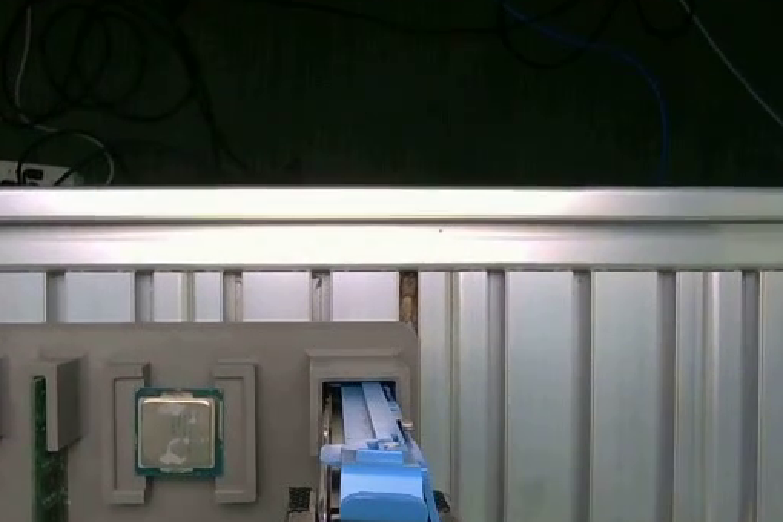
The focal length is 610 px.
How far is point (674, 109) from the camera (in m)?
1.104
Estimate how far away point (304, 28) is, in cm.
108.8
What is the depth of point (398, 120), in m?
1.096
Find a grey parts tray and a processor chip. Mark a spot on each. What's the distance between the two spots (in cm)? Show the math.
Grey parts tray: at (128, 518), depth ~ 26.6 cm
Processor chip: at (178, 421), depth ~ 25.4 cm
Offset across the image ~ 5.3 cm
Depth offset = 26.6 - 25.4 = 1.2 cm
Straight-line distance = sqrt(offset across the image**2 + depth offset**2) = sqrt(5.3**2 + 1.2**2) = 5.4 cm
